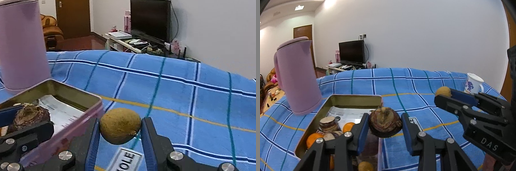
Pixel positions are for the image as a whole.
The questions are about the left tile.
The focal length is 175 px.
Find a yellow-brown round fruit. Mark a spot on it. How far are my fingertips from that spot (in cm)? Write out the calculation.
Where the fingertips would meet: pixel (120, 125), depth ~ 12.9 cm
Yellow-brown round fruit: pixel (120, 129), depth ~ 10.9 cm
Ahead = object depth - fingertip depth = 10.9 - 12.9 = -2.0 cm
Right of the fingertips ~ 0.0 cm
Down from the fingertips ~ -0.3 cm
Straight-line distance = sqrt(ahead**2 + right**2 + down**2) = sqrt((-2.0)**2 + 0.0**2 + (-0.3)**2) = 2.0 cm
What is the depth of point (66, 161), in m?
0.072
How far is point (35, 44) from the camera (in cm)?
37.2
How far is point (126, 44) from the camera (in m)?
2.037
